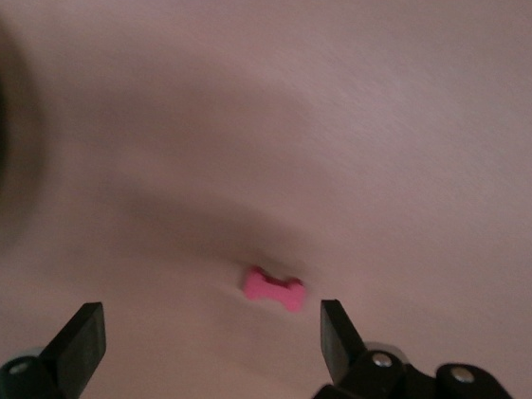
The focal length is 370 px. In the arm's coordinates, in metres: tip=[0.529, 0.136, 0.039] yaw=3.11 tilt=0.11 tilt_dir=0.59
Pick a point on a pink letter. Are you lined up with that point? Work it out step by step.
Pink letter: pixel (275, 289)
Spot straight below the gripper: (224, 262)
Offset right in the picture ~ 0.029 m
Offset up in the picture ~ -0.013 m
Picture right, in the arm's axes = (cos(yaw), sin(yaw)) = (cos(3.11), sin(3.11)) = (-1.000, 0.032)
Picture up, in the arm's axes = (-sin(yaw), cos(yaw)) = (-0.032, -1.000)
Move = offset right * picture right + offset up * picture up = 0.029 * (-1.000, 0.032) + (-0.013) * (-0.032, -1.000) = (-0.029, 0.014) m
Goal = tip + move = (0.529, 0.136) + (-0.029, 0.014) = (0.500, 0.150) m
Distance to move = sqrt((-0.029)**2 + 0.014**2) = 0.032 m
Lined up (within 0.02 m)? 0.032 >= 0.02, so no
